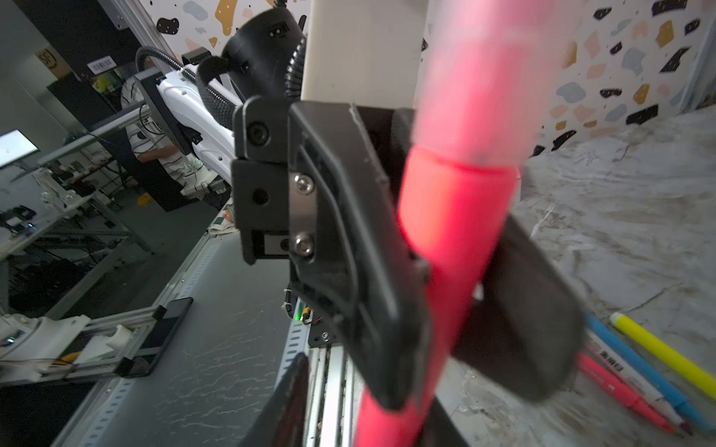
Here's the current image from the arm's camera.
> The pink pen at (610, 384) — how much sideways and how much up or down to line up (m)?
That's 0.255 m to the right and 0.158 m down.
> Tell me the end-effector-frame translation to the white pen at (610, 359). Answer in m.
Using the gripper's own axes, the move from the fingertips to the white pen at (610, 359) is 0.266 m to the right, 0.147 m down and 0.113 m forward.
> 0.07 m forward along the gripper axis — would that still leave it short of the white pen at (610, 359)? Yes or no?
yes
